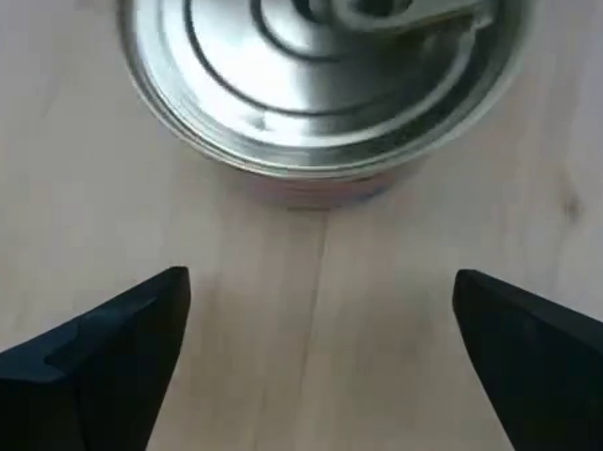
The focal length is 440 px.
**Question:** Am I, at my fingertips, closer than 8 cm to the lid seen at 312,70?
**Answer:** Yes.

